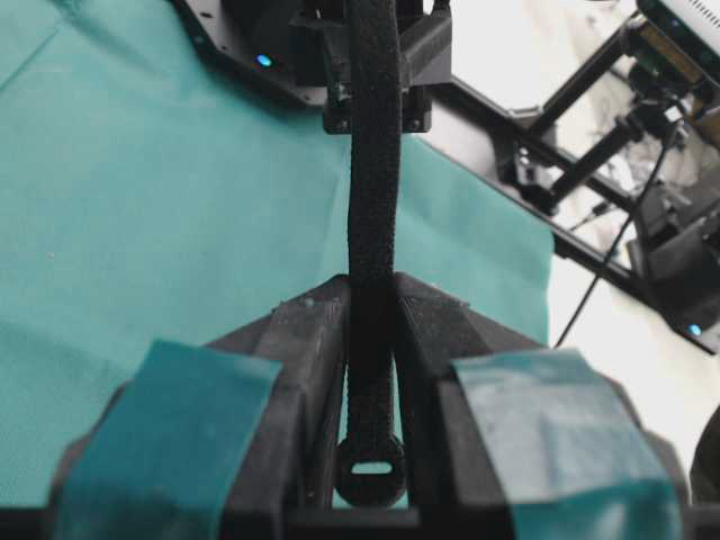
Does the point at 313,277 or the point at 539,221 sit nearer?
the point at 313,277

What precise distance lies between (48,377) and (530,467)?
35.6 centimetres

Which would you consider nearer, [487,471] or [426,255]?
[487,471]

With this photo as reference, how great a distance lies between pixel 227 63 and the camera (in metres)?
0.60

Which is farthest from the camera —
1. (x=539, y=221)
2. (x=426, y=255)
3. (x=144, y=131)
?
(x=539, y=221)

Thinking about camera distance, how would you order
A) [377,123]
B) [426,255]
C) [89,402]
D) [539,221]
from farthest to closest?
[539,221], [426,255], [89,402], [377,123]

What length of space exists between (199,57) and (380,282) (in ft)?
1.64

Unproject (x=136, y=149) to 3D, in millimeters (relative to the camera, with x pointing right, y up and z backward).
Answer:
(-147, 81, -498)

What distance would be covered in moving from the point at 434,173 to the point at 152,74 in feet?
0.93

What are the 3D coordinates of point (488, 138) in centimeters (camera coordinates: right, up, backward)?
(16.6, 14.8, -83.9)

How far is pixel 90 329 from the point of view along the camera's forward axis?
0.40m

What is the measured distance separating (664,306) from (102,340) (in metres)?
0.60

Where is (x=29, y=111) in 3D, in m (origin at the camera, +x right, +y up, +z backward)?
(-0.206, 0.099, -0.462)

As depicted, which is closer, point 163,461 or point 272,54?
point 163,461

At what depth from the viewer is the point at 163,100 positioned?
542 mm

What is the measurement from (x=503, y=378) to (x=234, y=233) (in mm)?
438

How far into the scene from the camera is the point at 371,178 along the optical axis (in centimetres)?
14.2

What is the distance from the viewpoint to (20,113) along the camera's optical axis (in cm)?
45.7

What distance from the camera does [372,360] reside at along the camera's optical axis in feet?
0.50

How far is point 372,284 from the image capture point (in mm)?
148

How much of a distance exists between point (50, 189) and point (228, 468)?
1.360 feet

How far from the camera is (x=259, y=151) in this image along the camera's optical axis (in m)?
0.57

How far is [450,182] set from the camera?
0.70 meters
